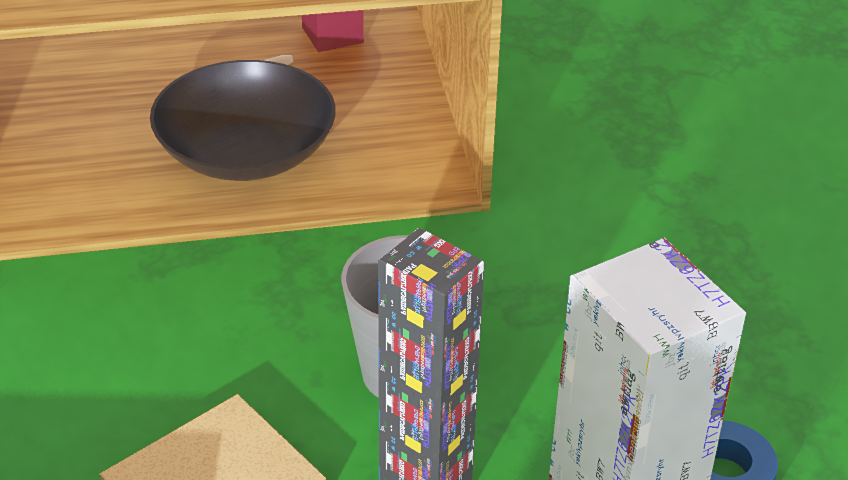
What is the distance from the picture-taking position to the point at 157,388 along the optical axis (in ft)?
3.36

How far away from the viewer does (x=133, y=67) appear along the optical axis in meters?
1.30

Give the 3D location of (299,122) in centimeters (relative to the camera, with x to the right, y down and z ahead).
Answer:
(-10.1, -9.5, 122.7)

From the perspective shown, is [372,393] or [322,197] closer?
[372,393]

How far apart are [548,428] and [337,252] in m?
0.23

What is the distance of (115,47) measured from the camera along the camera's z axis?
1323mm

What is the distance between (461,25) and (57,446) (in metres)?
0.44

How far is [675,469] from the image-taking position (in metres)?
0.86

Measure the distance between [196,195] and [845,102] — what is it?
0.55 meters

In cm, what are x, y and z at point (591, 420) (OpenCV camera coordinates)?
(9.4, 10.2, 85.4)

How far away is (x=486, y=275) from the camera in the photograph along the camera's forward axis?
3.661 ft

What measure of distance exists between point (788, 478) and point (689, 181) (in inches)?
12.06

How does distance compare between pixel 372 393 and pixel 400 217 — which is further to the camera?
pixel 400 217

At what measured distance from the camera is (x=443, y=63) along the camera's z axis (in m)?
1.27

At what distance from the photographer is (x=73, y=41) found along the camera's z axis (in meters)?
1.33

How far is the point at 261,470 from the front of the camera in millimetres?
943

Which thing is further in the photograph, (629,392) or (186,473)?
(186,473)

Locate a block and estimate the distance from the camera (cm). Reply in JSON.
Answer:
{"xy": [334, 29], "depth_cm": 131.3}
